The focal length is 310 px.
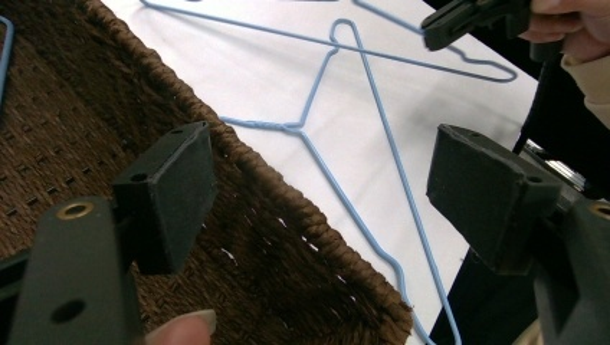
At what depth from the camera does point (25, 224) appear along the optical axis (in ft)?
0.612

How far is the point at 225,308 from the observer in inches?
7.67

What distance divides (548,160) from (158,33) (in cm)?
182.8

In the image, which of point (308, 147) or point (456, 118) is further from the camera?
point (456, 118)

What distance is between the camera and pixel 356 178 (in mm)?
289

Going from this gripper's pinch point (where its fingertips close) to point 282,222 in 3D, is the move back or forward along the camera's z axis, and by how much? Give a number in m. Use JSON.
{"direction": "forward", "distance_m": 0.019}

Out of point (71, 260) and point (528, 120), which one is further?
point (528, 120)

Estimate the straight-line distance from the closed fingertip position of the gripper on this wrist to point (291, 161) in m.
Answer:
0.170

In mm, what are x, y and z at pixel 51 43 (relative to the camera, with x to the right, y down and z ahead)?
(-181, -92, 221)

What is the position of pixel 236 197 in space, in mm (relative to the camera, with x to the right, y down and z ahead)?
(-32, 12, 144)

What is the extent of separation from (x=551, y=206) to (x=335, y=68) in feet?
1.058

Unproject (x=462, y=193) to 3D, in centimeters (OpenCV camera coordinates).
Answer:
(4.7, 0.6, 9.4)

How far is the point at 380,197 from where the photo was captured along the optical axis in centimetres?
28.6

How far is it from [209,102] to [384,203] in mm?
183

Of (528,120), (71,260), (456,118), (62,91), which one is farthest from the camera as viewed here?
(528,120)

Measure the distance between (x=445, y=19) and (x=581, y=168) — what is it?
170.6 cm

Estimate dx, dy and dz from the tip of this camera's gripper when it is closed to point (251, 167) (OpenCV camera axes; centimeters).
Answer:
(-2.6, 0.3, 1.3)

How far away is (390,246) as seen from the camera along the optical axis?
26.2 centimetres

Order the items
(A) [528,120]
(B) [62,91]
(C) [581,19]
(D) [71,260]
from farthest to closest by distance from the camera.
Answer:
1. (A) [528,120]
2. (C) [581,19]
3. (B) [62,91]
4. (D) [71,260]

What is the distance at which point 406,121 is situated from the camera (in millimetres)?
355

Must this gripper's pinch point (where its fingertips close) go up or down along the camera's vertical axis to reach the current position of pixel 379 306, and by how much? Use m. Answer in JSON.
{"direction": "down", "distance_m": 0.051}

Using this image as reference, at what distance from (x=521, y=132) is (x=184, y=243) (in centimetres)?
47.0

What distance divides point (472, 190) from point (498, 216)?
0.47 inches

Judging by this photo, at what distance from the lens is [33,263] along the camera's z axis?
2.18 inches

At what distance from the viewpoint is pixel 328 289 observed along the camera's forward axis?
0.427ft

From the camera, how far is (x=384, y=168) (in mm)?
306

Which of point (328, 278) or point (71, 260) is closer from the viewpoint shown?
point (71, 260)
